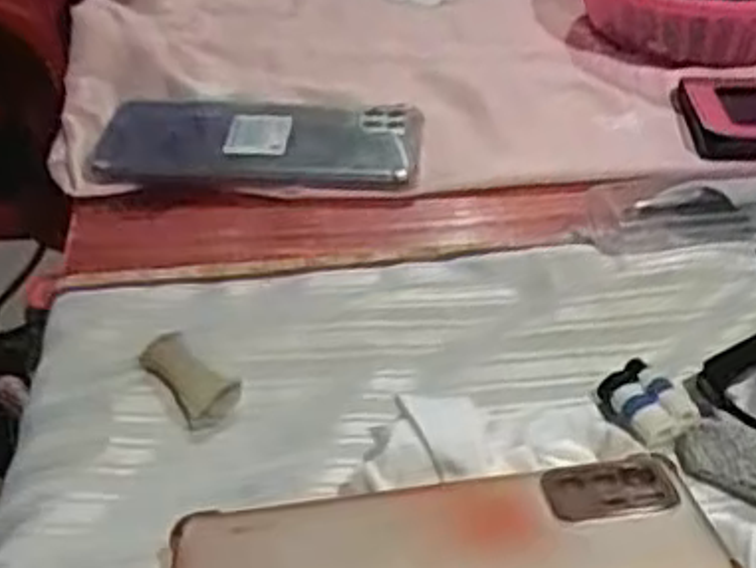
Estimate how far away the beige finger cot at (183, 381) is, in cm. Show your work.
Endpoints: (152, 340), (226, 415)
Real span: about 4.0 cm
Apparent span = sqrt((226 - 152)^2 + (415 - 340)^2) = 105 px
Focal length: about 1110 px
Depth = focal length * real span / apparent span = 1110 * 4.0 / 105 = 42.3 cm
